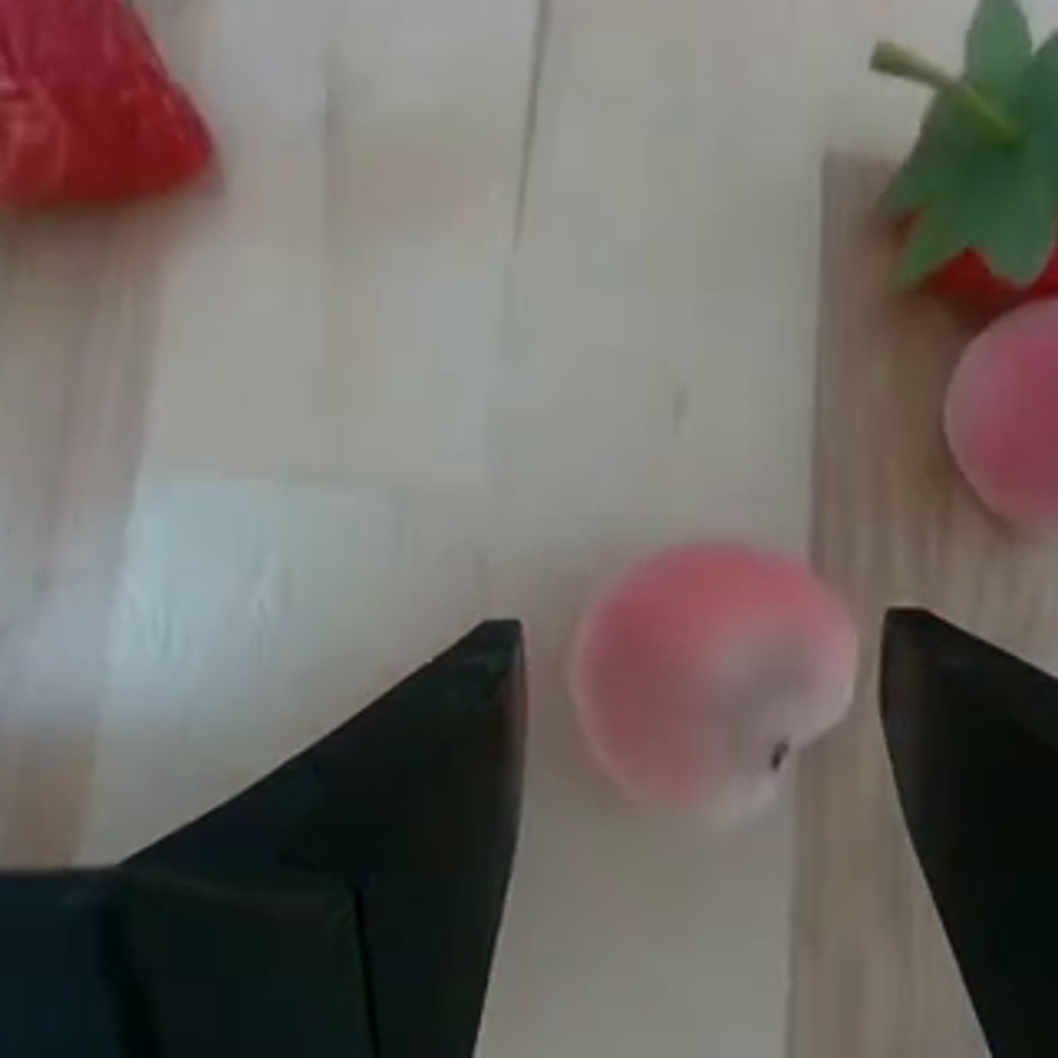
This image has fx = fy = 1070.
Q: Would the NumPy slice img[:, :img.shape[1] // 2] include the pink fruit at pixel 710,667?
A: no
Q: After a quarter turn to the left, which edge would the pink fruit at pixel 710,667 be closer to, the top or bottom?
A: top
